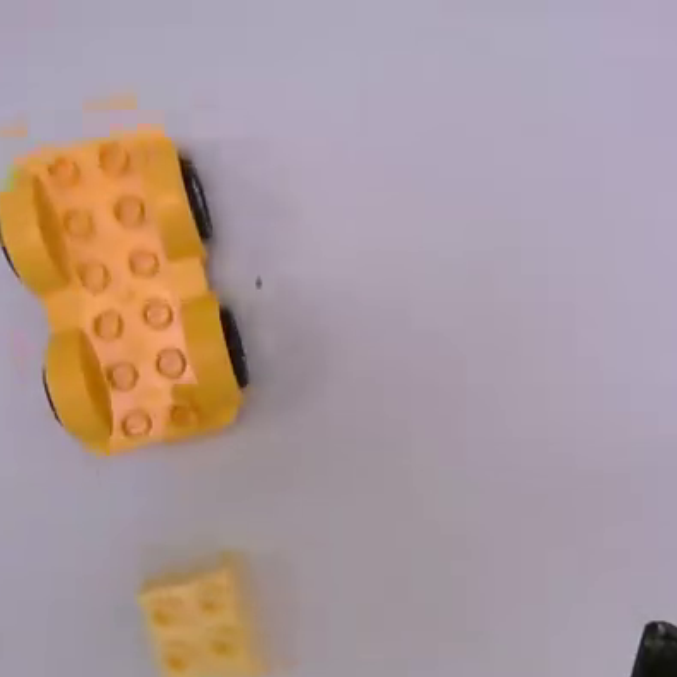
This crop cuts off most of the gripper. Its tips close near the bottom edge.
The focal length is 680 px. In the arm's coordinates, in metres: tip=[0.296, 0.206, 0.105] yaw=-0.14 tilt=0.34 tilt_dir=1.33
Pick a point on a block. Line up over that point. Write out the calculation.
Block: pixel (196, 612)
Spot straight below the gripper: (294, 470)
Gap right in the image: about -0.033 m
Gap up in the image: about -0.044 m
Image right, in the arm's axes = (cos(yaw), sin(yaw)) = (cos(-0.14), sin(-0.14)) = (0.990, -0.140)
Image up, in the arm's axes = (-sin(yaw), cos(yaw)) = (0.140, 0.990)
Move = gap right * image right + gap up * image up = -0.033 * (0.990, -0.140) + (-0.044) * (0.140, 0.990) = (-0.039, -0.039) m
Target = tip + move = (0.296, 0.206) + (-0.039, -0.039) = (0.257, 0.167) m
Length of the move = sqrt((-0.039)^2 + (-0.039)^2) = 0.055 m
Lined up before moving (within 0.02 m)? 0.055 >= 0.02, so no
